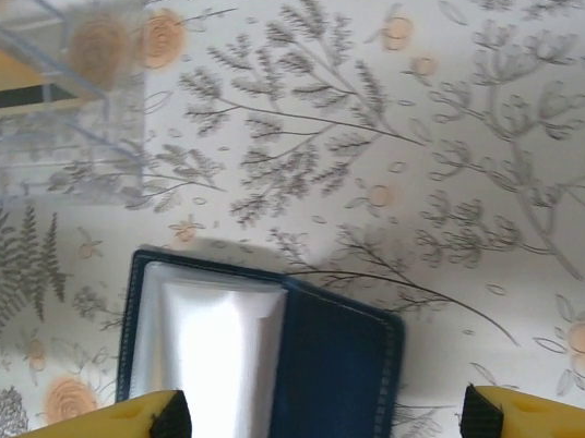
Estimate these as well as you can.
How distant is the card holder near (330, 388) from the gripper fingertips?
8.4 cm

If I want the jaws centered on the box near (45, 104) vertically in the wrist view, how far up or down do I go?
up by 4.9 cm

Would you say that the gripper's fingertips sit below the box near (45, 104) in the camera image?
yes

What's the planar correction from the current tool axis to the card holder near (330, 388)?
right by 0.3 cm, then down by 5.5 cm

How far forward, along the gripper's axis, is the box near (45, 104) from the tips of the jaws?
13.7 cm

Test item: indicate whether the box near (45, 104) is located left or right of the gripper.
left

